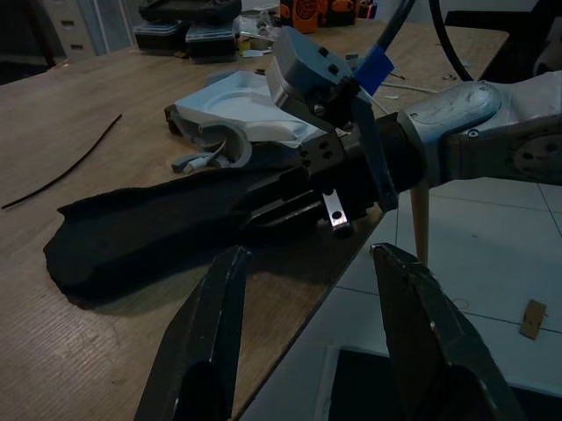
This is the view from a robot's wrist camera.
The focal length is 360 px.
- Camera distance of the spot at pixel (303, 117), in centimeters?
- Looks like 20.1 cm.
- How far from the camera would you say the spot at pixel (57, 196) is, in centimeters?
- Looks like 33.8 cm.
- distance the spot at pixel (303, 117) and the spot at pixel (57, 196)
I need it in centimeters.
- Looks like 26.8 cm.
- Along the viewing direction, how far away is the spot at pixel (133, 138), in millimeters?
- About 428 mm from the camera.
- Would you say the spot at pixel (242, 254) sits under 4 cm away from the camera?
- No
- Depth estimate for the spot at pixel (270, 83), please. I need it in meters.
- Roughly 0.207 m from the viewpoint.
